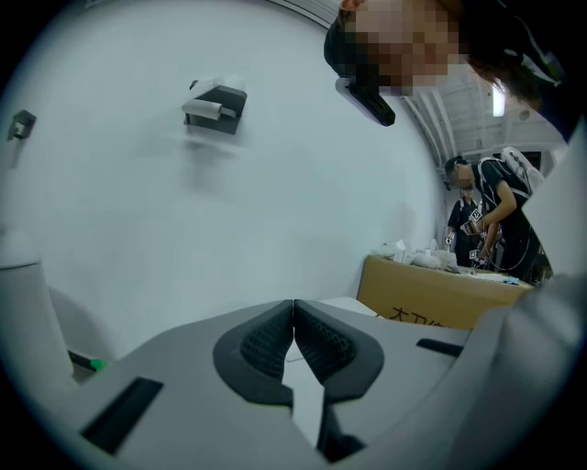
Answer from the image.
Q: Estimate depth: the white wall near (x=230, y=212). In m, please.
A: Looks like 0.417 meters.
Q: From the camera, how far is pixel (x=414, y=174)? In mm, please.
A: 1116 millimeters from the camera.
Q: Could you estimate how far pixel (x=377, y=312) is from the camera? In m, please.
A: 0.625 meters from the camera.
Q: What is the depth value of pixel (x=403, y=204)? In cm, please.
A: Looks like 97.3 centimeters.
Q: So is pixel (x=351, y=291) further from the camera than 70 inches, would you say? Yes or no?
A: No
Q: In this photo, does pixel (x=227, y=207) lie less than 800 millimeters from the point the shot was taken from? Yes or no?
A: Yes
